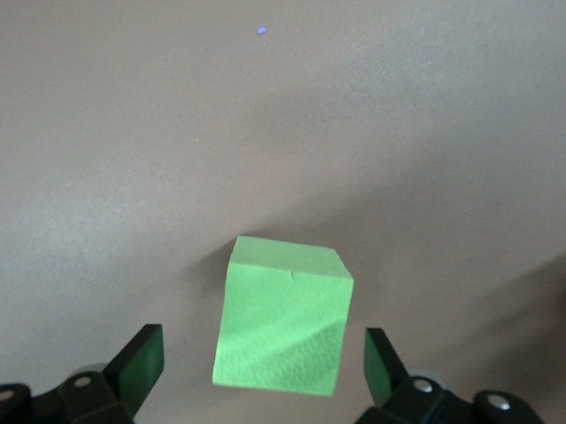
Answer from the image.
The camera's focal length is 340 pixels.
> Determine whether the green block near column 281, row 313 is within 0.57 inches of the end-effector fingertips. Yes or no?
no
